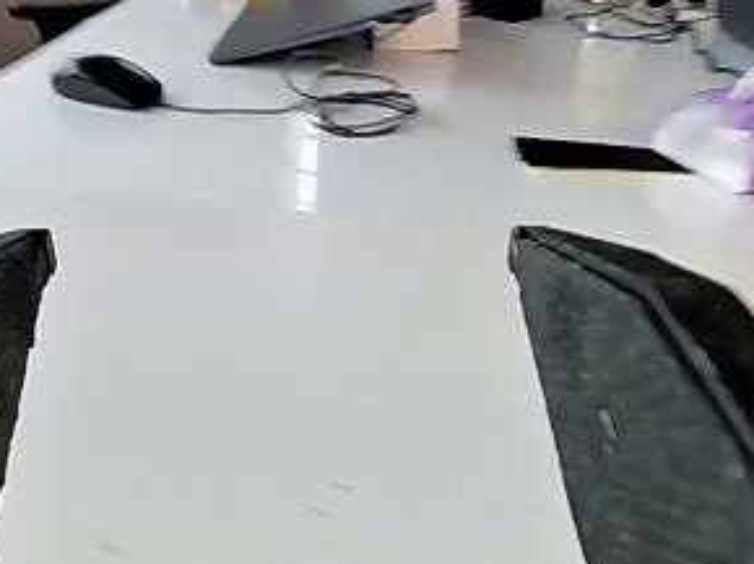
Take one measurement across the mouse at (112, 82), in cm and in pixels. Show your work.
Real size ~ 9.1 cm
Edge pixels: (57, 71), (161, 92)
Size in the image = sqrt((161 - 57)**2 + (92 - 71)**2) = 106 px
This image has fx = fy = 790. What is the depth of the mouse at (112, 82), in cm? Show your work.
Depth = focal length * real size / size in the image = 790 * 9.1 / 106 = 67.8 cm
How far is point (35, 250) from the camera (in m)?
0.10
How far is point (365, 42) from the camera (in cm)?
87.6
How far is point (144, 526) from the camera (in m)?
0.26
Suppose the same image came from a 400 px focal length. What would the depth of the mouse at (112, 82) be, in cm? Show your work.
Depth = focal length * real size / size in the image = 400 * 9.1 / 106 = 34.3 cm
